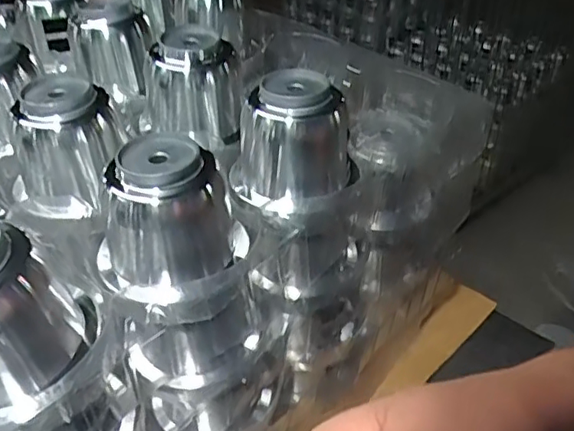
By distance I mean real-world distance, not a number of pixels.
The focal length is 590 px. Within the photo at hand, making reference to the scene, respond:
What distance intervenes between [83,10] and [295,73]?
219 mm

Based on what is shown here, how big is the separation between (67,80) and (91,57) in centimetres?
13.4

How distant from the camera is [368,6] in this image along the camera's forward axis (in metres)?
2.777

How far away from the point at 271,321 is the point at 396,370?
0.636ft

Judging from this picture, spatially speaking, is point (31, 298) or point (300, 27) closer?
point (31, 298)

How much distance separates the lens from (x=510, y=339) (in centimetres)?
62.6

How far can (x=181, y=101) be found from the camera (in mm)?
446

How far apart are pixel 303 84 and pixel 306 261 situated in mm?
122

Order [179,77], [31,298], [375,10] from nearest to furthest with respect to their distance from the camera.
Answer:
[31,298] < [179,77] < [375,10]

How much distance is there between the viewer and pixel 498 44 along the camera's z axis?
2.673 meters

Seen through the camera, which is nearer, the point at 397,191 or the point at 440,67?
the point at 397,191

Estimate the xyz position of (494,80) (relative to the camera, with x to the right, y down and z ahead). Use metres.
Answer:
(0.783, -0.507, 2.231)

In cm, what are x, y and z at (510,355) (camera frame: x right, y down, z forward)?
(23.4, 14.6, 61.9)

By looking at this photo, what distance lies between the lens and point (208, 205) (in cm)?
33.5

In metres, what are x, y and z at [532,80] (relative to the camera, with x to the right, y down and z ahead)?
(0.980, -0.540, 2.364)

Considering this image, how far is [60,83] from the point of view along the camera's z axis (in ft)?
1.280

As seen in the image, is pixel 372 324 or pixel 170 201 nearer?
pixel 170 201

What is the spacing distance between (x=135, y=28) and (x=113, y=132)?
15.6cm

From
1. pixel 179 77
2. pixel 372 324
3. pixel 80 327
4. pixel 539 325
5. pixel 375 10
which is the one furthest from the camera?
pixel 375 10

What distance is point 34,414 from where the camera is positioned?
0.302 m

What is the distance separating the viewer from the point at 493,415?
0.555 feet

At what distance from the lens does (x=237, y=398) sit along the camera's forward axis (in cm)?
44.2

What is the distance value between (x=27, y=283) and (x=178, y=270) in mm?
89
